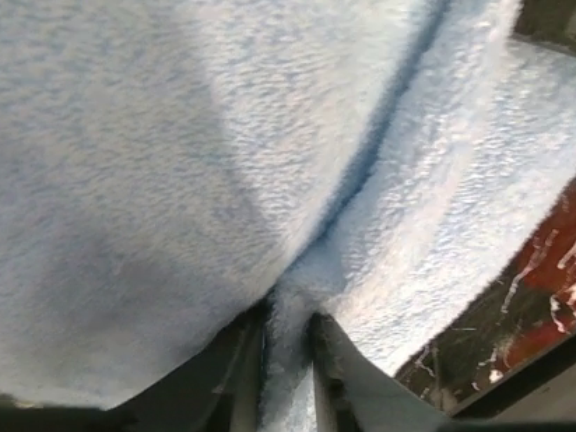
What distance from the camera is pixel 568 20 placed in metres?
0.106

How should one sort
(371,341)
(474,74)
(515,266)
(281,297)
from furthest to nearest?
(515,266) > (371,341) > (281,297) > (474,74)

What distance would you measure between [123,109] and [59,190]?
0.019m

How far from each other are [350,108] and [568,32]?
45mm

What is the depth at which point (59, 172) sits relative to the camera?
0.317ft

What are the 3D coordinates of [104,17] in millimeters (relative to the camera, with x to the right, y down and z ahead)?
(-28, -30, 85)

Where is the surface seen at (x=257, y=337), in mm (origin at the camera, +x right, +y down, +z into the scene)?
(-7, 27, 118)

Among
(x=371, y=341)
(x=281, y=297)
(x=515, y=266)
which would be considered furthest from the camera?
(x=515, y=266)

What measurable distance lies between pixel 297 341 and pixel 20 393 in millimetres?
67

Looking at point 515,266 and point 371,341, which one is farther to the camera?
point 515,266

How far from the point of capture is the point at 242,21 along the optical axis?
3.63 inches

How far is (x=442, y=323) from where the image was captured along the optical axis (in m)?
0.162

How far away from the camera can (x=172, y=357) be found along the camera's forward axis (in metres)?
0.132

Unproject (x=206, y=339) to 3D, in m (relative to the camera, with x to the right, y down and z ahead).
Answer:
(-0.020, 0.030, 0.132)

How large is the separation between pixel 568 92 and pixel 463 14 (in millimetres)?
43

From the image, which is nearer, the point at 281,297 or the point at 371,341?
the point at 281,297

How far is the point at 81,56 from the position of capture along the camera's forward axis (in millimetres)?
87

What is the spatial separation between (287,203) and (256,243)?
12 mm

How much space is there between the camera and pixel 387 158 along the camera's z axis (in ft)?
0.386

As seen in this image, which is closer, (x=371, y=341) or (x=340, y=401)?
(x=340, y=401)

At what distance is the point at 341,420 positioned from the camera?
7.0 cm

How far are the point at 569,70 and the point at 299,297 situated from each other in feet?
0.266

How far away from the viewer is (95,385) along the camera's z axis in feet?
0.429
